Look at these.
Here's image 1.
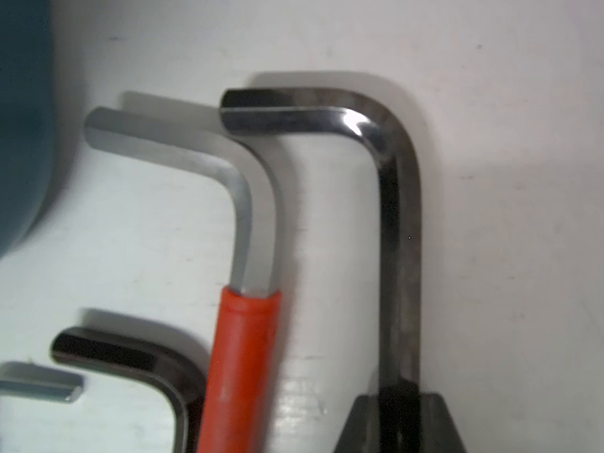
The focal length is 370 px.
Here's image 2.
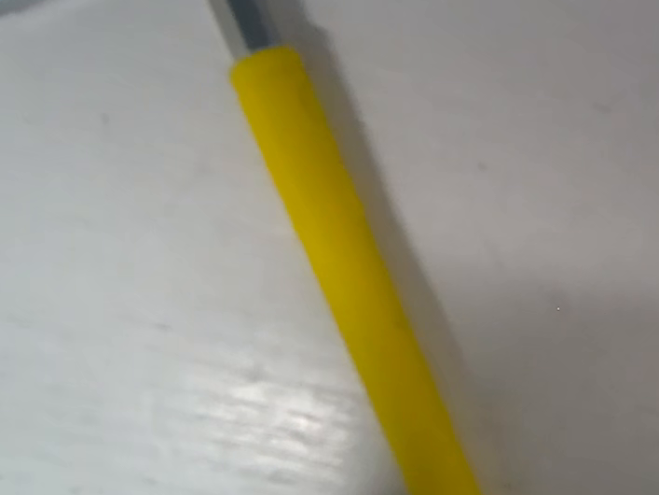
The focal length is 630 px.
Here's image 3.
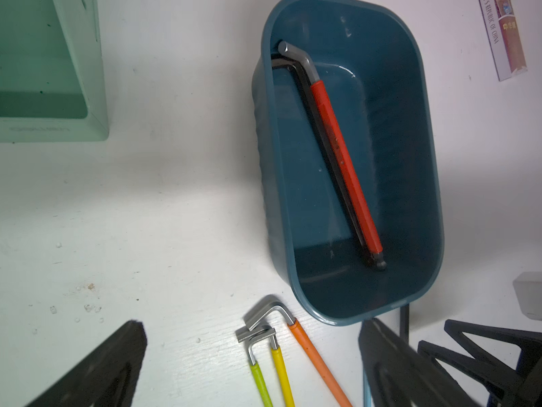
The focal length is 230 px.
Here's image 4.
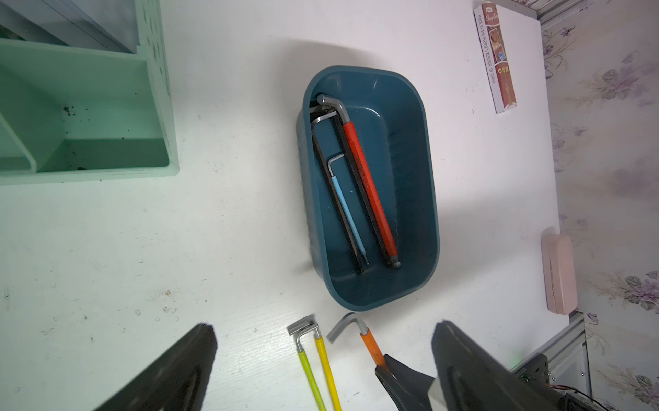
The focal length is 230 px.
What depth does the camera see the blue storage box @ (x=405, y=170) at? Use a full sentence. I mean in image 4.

Looking through the camera, the blue storage box @ (x=405, y=170) is about 32.9 centimeters away.

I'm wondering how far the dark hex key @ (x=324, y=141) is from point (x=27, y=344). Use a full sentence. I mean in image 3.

Point (x=27, y=344) and the dark hex key @ (x=324, y=141) are 30.0 centimeters apart.

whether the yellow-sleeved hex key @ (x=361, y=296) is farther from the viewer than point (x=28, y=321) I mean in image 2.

Nope.

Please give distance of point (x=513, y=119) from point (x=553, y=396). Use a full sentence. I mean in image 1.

Point (x=513, y=119) and point (x=553, y=396) are 6.3 centimeters apart.

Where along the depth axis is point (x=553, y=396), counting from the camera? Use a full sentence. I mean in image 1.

Point (x=553, y=396) lies at roughly 8.1 centimeters from the camera.

